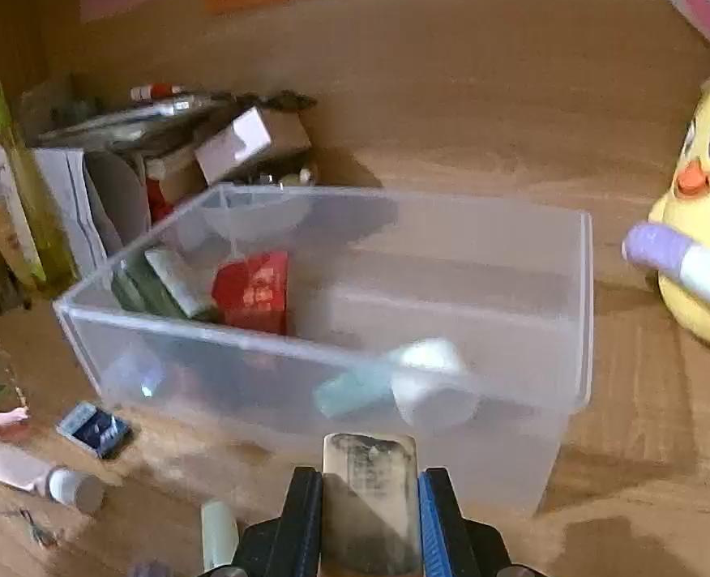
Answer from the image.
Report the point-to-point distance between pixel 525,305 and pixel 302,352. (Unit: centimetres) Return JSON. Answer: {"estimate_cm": 18.1}
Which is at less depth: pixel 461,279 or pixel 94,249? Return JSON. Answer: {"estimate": "pixel 461,279"}
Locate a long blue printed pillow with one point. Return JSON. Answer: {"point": null}
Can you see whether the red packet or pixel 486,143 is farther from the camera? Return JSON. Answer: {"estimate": "pixel 486,143"}
